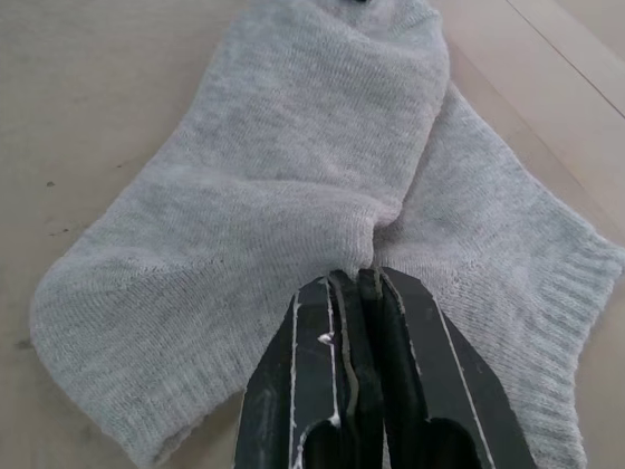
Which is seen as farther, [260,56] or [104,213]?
[260,56]

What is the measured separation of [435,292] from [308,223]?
0.035 metres

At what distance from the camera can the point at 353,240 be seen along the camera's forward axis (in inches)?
3.99

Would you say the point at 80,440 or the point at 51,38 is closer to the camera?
the point at 80,440

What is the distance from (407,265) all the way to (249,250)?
0.133 ft

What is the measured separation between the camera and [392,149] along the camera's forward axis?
13.0 cm

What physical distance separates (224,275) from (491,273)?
0.067 meters

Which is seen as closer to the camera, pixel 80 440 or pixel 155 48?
pixel 80 440

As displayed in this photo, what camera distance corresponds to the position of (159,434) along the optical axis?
0.092 metres

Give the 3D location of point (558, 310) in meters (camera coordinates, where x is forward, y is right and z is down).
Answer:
(0.110, 0.063, 0.019)

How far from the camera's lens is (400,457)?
6.3 cm

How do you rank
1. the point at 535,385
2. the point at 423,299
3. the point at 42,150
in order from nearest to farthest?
the point at 423,299 → the point at 535,385 → the point at 42,150

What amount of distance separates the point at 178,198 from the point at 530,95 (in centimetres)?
13.0

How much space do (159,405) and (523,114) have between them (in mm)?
147

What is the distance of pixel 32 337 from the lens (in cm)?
10.2

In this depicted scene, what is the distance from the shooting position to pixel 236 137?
0.438 feet

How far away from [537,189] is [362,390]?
9.8 cm

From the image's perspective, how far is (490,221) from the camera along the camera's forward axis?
120 mm

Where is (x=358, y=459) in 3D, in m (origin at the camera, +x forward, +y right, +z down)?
(0.061, 0.006, 0.032)

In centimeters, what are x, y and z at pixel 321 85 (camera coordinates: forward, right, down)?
(14.1, 0.3, -4.8)

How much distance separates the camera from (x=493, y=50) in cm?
17.2

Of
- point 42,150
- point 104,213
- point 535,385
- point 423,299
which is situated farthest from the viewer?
point 42,150

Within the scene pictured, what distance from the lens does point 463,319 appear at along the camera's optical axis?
4.03 inches
